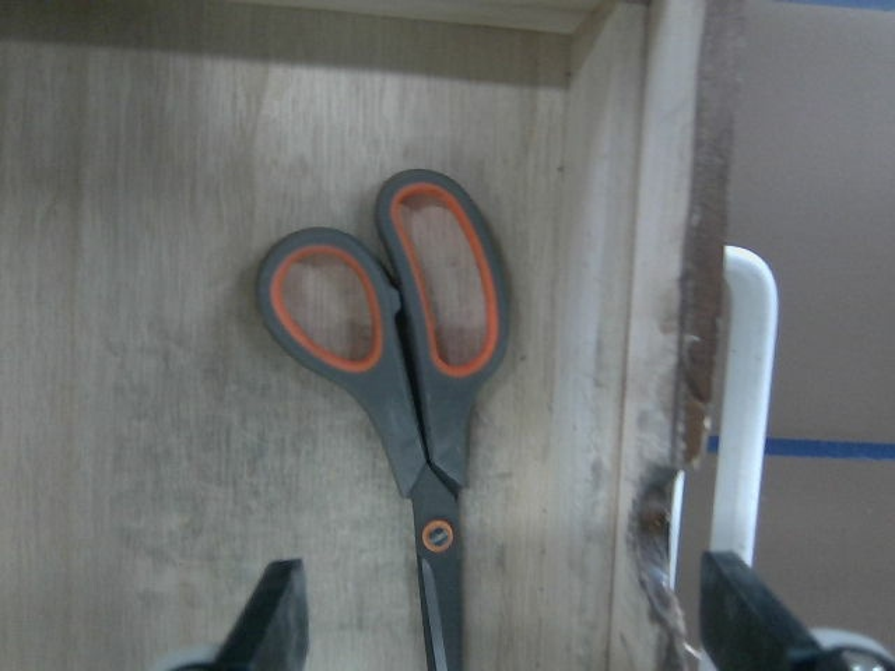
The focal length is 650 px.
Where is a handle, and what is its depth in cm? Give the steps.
Pixel: (452, 385)
Edges: (408, 334), (507, 312)
Apparent size = √((507 - 408)² + (334 - 312)²) = 101 px
Actual size ≈ 3.4 cm
Distance = focal length · actual size / apparent size = 650 · 3.4 / 101 = 21.9 cm
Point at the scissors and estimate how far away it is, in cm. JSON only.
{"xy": [421, 415], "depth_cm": 21.1}
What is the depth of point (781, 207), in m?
0.344
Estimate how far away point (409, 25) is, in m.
0.207
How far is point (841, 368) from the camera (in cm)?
35.5
